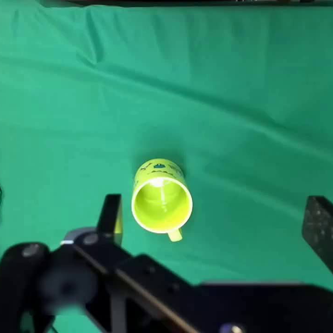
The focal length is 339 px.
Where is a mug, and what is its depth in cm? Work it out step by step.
Pixel: (161, 203)
Opposite edges: (158, 234), (167, 159)
Apparent size = √((167 − 158)² + (234 − 159)²) = 76 px
Actual size ≈ 11.7 cm
Depth = focal length × actual size / apparent size = 339 × 11.7 / 76 = 52.2 cm
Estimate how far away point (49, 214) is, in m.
0.579
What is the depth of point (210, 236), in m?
0.599
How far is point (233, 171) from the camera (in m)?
0.561
